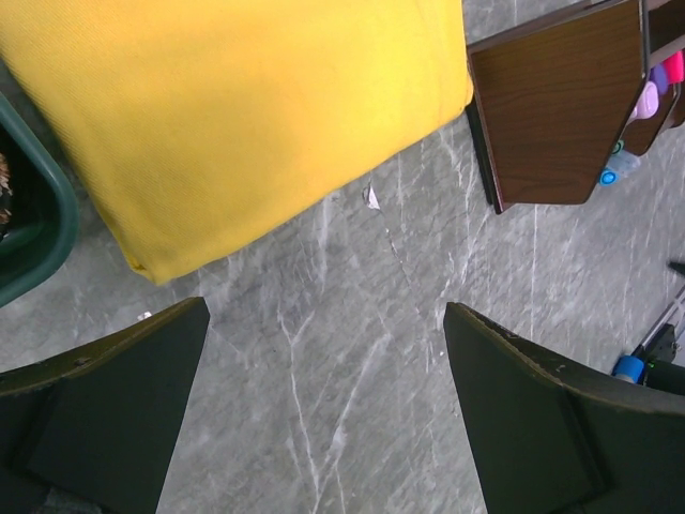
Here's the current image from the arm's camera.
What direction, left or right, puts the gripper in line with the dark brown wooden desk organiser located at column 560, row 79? Hmm, right.
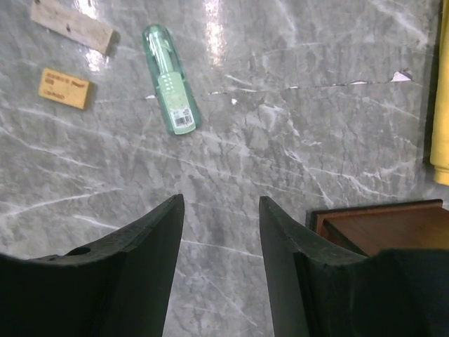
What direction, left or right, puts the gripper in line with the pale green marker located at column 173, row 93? Hmm, left.
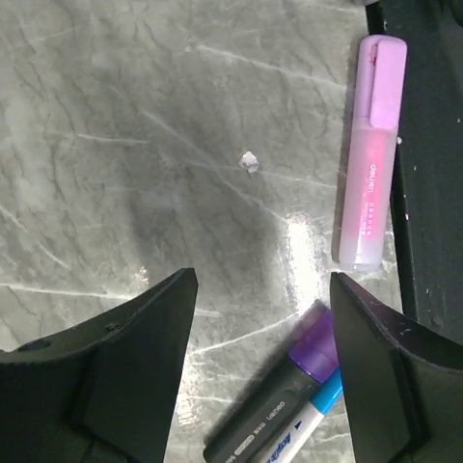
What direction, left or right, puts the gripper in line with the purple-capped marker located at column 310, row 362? Hmm, right.
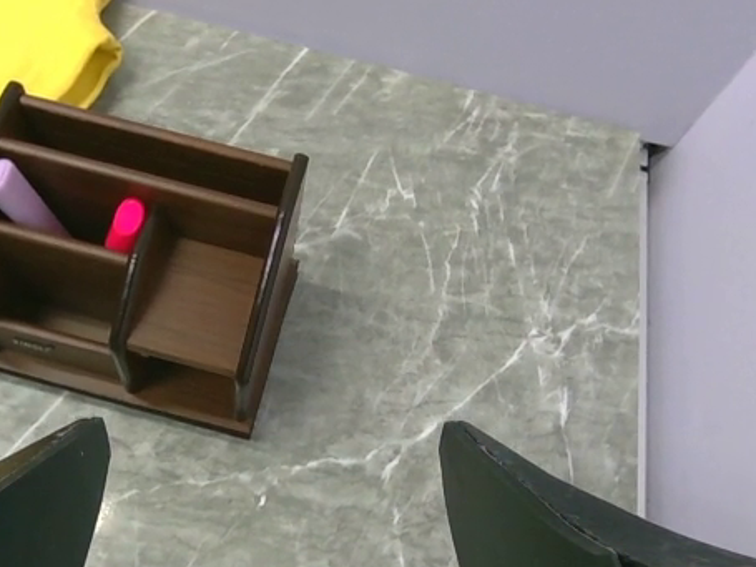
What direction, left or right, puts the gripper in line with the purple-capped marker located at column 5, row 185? Hmm, left.
